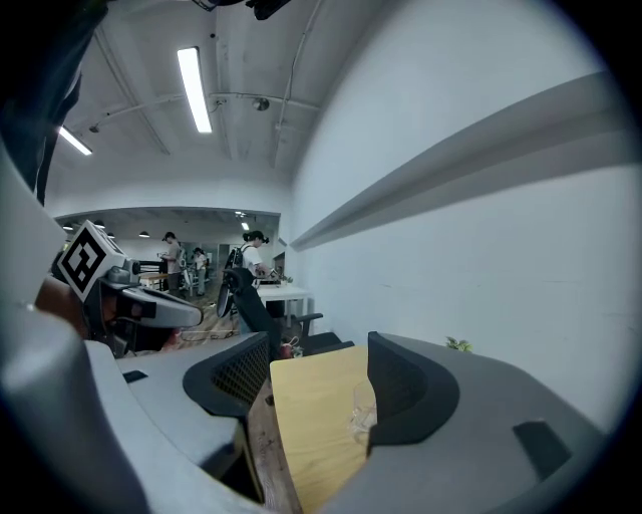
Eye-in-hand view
I want to know how far the spot at (352, 232) is from the camera. Give it in mm. Roughly is fine. Number only.
1135
Not the pixel distance, the real one: how far is the spot at (451, 296) from the spot at (308, 369)? Give it in mm. Roughly is fine. Number only.
589
Which has the larger distance to the camera, the spot at (308, 369) or the spot at (394, 315)?
spot at (394, 315)
Who is nearer to the camera, the spot at (192, 180) or the spot at (431, 210)?
spot at (431, 210)
From where the camera stands, is the spot at (402, 212) or the spot at (451, 296) closer?
spot at (451, 296)
Please compute the straight-line distance between the spot at (431, 210) and the spot at (192, 180). Give it in mm. Roughly is fine. Number only.
3646
